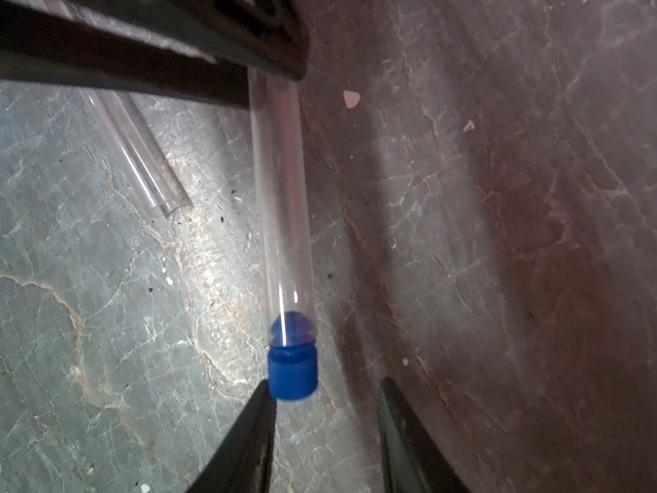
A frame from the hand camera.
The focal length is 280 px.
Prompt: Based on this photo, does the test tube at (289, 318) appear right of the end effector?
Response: No

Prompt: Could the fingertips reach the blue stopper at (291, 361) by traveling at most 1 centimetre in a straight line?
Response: No

